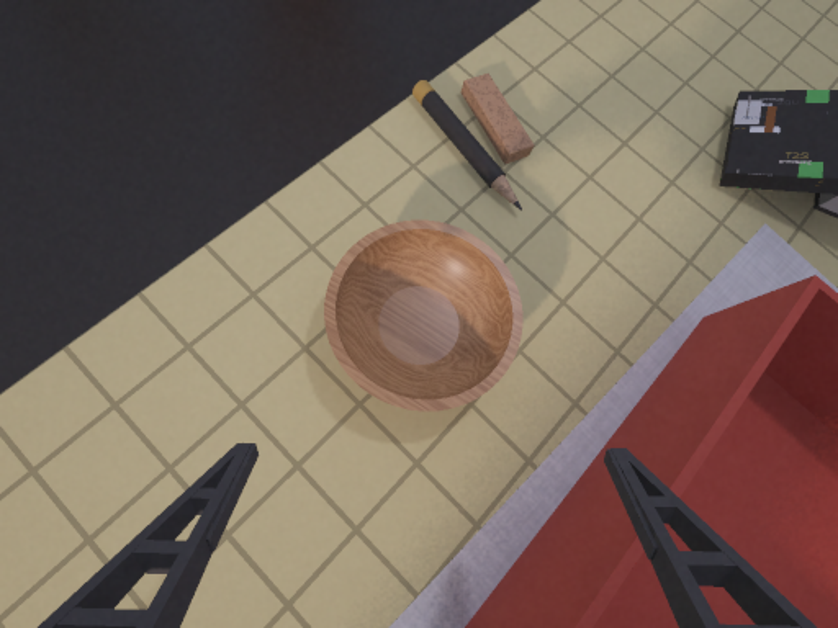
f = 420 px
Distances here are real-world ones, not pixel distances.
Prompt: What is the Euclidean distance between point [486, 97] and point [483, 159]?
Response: 4.7 centimetres

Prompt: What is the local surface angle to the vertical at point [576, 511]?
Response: 0°

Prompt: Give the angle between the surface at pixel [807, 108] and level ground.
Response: 27°

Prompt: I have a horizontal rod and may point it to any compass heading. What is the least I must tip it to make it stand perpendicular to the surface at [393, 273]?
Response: 51°

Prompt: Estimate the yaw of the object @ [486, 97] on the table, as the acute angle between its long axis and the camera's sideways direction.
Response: 64°

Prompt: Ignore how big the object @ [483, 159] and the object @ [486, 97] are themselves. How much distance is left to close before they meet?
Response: 0.9 centimetres

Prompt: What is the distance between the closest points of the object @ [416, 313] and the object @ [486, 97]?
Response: 7.5 centimetres

